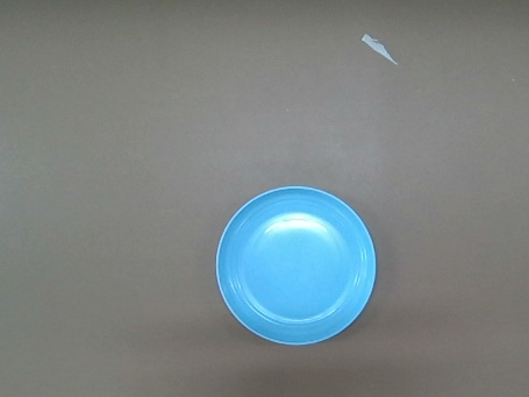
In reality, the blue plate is twenty centimetres wide.
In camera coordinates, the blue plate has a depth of fifty-seven centimetres.
